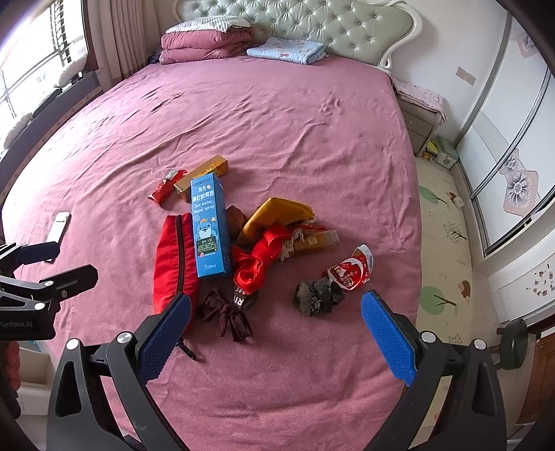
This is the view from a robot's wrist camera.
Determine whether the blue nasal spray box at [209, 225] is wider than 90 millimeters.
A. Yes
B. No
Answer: B. No
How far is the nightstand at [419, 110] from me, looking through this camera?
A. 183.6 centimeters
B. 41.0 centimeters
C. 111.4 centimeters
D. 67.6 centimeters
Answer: C. 111.4 centimeters
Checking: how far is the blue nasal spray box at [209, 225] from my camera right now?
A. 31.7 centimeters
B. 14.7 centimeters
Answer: A. 31.7 centimeters
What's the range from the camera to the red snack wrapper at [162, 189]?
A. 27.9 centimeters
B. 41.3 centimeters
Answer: B. 41.3 centimeters
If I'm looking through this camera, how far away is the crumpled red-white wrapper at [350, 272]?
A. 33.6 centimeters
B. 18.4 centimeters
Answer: A. 33.6 centimeters
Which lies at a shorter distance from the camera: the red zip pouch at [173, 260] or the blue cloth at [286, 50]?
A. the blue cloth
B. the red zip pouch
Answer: B. the red zip pouch
